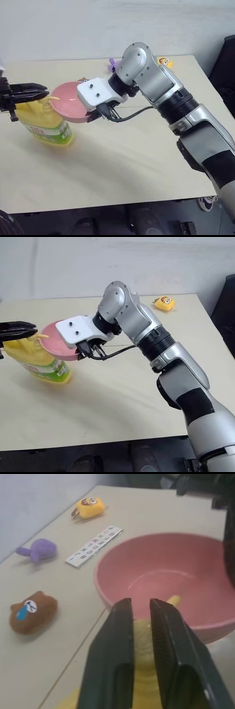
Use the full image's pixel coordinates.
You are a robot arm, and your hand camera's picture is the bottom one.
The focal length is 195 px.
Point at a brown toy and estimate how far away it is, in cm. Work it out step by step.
Pixel: (33, 613)
Edges: (26, 599), (41, 628)
Span in pixels = sqrt((41 - 26)^2 + (628 - 599)^2) = 33 px
True span: about 6.6 cm
Distance = focal length * true span / span in pixels = 195 * 6.6 / 33 = 39.0 cm
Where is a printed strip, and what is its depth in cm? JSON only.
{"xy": [94, 546], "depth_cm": 54.3}
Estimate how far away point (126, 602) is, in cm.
8.4
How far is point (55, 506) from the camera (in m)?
0.707
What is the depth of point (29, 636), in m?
0.389
